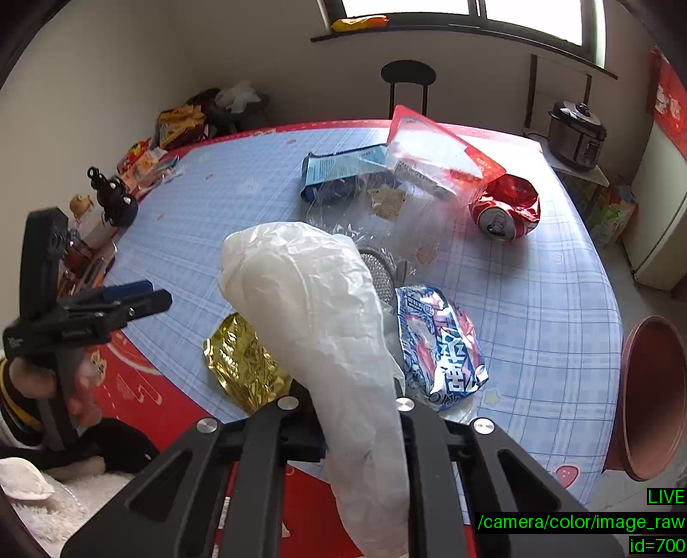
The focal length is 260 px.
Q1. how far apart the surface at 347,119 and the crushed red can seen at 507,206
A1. 130.2 centimetres

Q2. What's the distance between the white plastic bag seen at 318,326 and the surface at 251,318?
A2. 2.7 centimetres

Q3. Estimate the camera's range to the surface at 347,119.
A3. 124.5 centimetres

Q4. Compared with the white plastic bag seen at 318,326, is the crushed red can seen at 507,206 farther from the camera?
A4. Yes

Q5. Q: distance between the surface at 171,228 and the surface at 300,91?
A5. 112.8 centimetres

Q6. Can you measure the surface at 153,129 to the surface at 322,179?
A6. 125.6 centimetres

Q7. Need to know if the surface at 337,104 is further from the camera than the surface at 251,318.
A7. Yes

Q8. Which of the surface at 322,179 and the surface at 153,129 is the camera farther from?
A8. The surface at 153,129

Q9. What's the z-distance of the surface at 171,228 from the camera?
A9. 48.3 centimetres

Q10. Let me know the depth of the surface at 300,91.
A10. 112.5 centimetres

